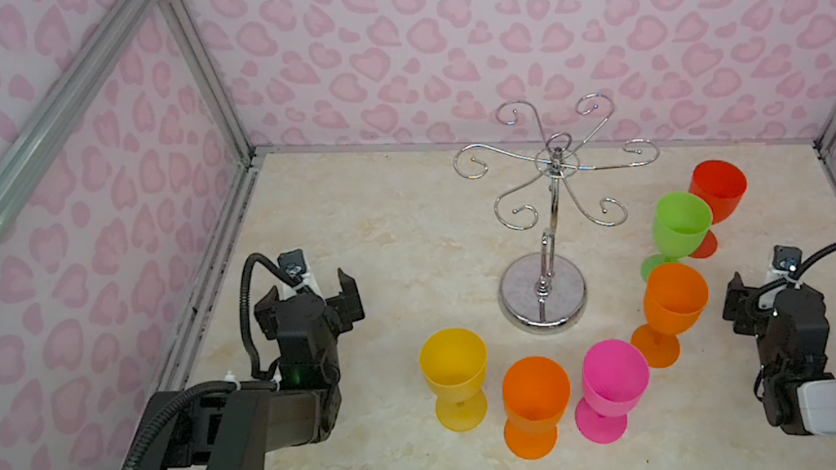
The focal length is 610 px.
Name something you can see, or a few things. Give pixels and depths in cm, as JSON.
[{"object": "red plastic wine glass", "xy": [723, 184], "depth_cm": 95.7}, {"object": "green plastic wine glass", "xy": [683, 221], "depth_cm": 96.8}, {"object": "pink plastic wine glass", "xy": [615, 379], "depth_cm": 78.5}, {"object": "yellow plastic wine glass", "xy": [455, 362], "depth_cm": 82.6}, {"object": "chrome wine glass rack", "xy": [545, 291], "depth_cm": 99.8}]
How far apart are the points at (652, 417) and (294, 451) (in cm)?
51.2
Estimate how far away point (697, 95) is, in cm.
117.8
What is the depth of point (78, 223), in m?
0.813
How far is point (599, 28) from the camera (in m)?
1.070
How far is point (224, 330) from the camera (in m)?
1.015
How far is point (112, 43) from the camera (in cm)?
81.5
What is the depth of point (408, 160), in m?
1.217
